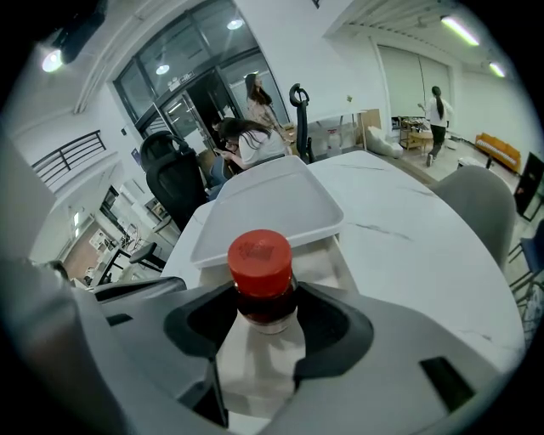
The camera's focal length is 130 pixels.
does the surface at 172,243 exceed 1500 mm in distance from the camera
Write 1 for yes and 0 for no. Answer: 1
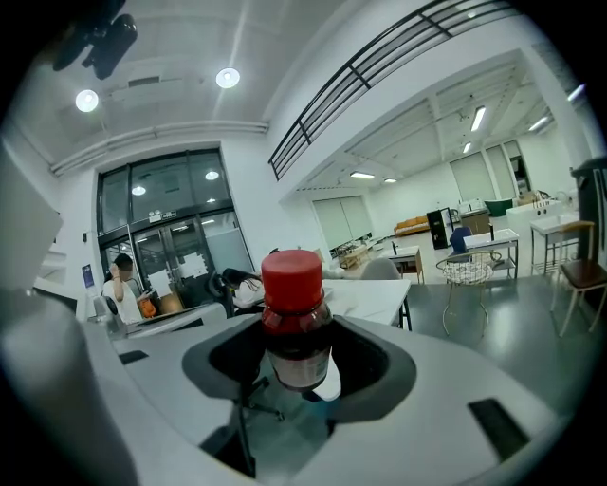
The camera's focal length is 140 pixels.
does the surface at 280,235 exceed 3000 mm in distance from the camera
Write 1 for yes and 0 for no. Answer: 1
